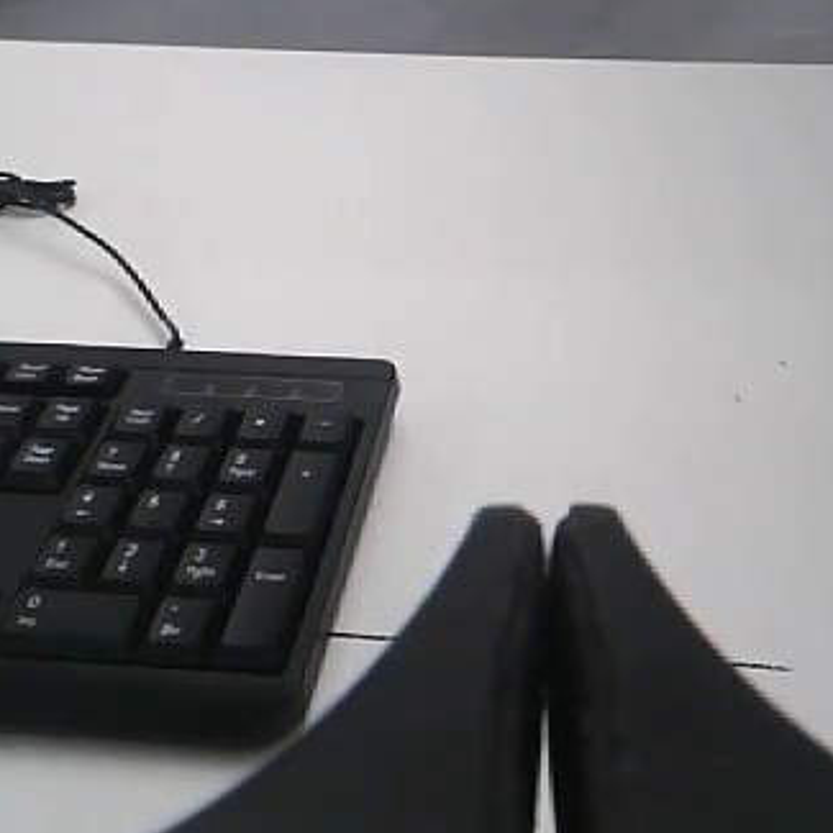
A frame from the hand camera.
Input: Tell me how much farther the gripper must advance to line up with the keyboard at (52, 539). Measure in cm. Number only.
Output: 20.0
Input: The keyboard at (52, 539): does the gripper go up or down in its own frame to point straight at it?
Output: down
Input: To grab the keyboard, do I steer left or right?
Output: left
